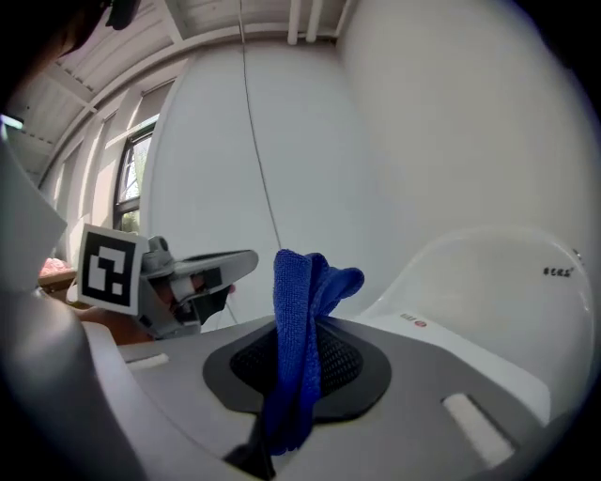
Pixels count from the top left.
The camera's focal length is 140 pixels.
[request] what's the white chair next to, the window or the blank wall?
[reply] the white chair is next to the blank wall.
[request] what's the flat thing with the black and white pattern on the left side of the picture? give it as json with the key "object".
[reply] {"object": "square fiducial marker"}
[request] How far does the camera sit from the spot at pixel [320, 331]?
[reply] 83 millimetres.
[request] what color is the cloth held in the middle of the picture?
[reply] the cloth is blue.
[request] Find the real distance, not the image one, between the point at [303, 329] and the spot at pixel [320, 331].
[reply] 12 millimetres.
[request] Tell me the distance from the camera to the point at [303, 329].
[reply] 81 millimetres.
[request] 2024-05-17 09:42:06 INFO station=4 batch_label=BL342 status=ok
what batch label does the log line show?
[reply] the batch label in the log line is BL342.
[request] Tell me whether the spot at pixel [256, 270] is closer to the camera than the spot at pixel [298, 369].
[reply] No.
